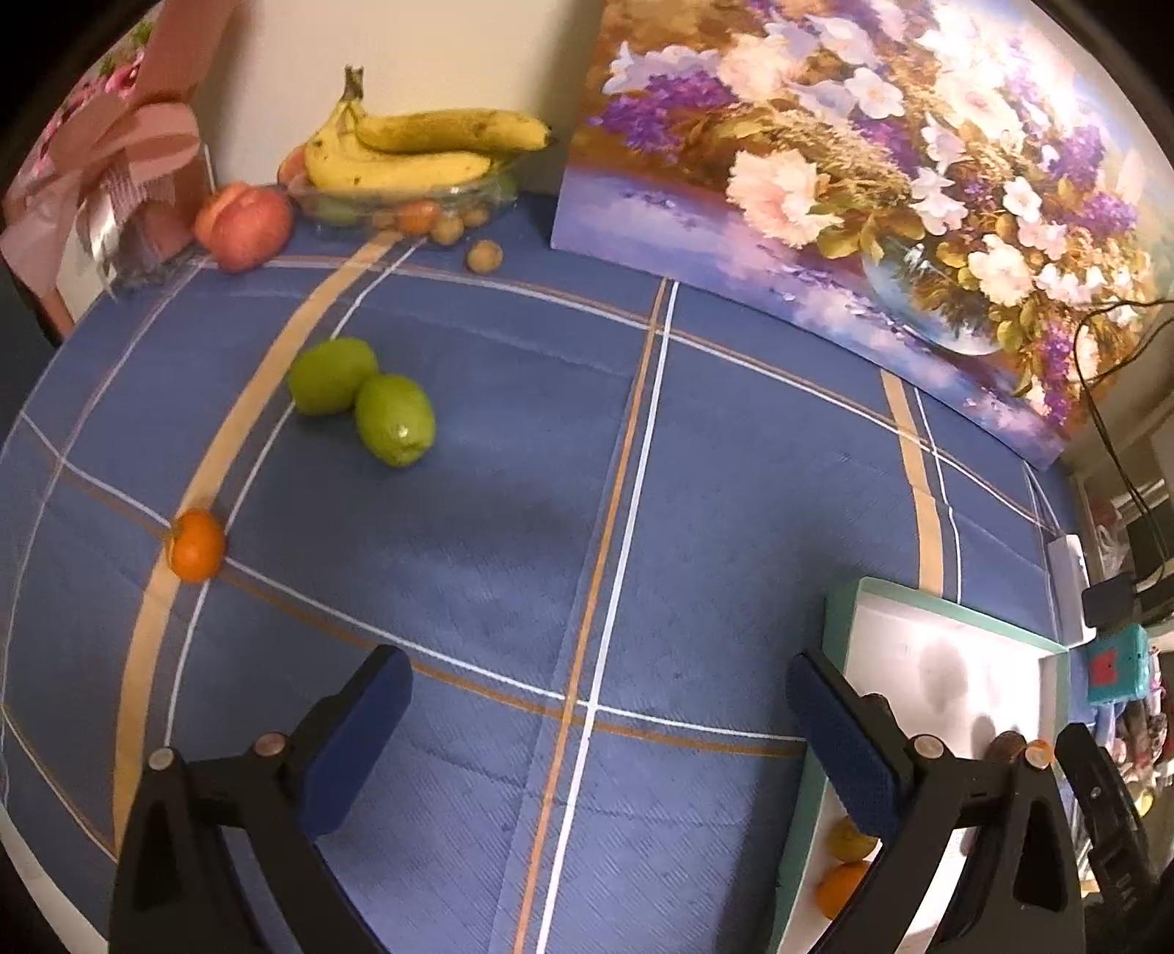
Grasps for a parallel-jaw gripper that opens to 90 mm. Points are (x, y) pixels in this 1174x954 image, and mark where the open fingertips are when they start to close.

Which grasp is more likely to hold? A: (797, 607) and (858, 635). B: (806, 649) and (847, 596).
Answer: A

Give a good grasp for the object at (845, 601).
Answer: [[794, 582], [858, 663]]

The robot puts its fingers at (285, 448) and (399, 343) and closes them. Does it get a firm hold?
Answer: Yes

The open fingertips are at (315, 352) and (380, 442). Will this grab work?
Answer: No

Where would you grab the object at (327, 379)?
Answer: [[324, 458], [431, 372]]

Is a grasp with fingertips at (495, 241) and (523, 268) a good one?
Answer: No

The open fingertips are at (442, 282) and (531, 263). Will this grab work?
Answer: No

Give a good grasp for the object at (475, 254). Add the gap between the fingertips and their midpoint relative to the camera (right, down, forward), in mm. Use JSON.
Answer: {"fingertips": [[451, 268], [516, 255]], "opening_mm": 49, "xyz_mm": [-78, -180, 277]}

